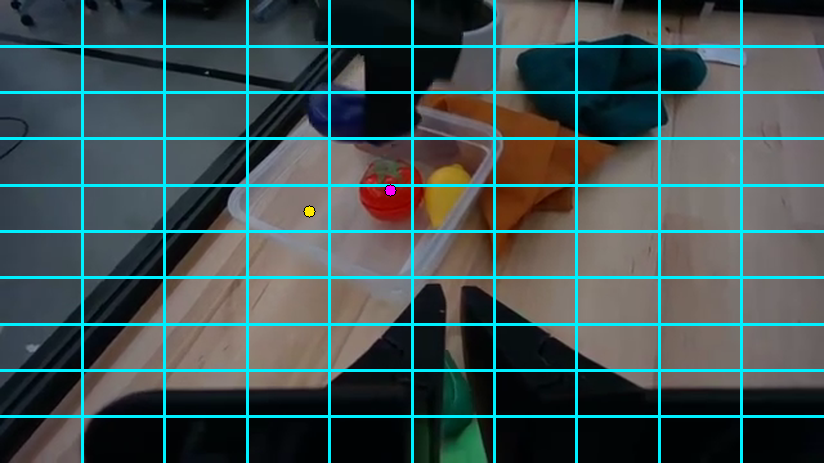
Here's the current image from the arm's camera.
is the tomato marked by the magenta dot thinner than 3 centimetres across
No

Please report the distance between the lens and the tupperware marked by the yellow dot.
Approximately 39.3 centimetres

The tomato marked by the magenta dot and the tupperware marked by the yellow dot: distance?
Approximately 10.0 centimetres

